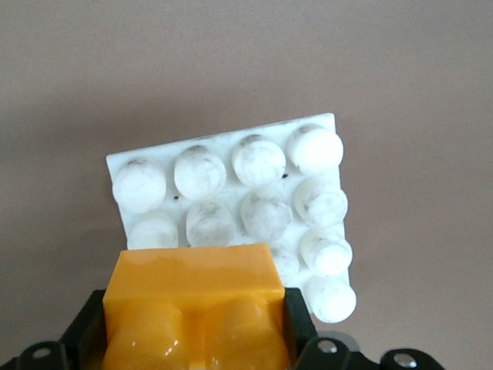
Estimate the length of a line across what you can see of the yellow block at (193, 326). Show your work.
Real span ≈ 4.4 cm
Edge pixels: (191, 249), (195, 368)
Span in the image = √((195 − 191)² + (368 − 249)²) = 119 px
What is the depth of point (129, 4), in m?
0.205
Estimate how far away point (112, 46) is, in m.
0.209
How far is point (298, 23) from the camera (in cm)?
21.8
